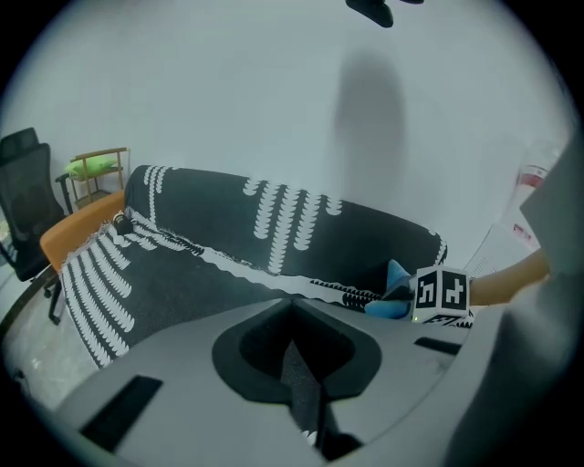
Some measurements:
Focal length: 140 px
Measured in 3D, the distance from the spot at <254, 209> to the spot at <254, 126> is 0.272 m.
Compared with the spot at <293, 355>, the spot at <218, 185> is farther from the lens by 0.174 m.
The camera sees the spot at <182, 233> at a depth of 0.516 m.
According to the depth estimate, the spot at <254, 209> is 0.428 m from the camera.
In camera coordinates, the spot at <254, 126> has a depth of 0.376 m.
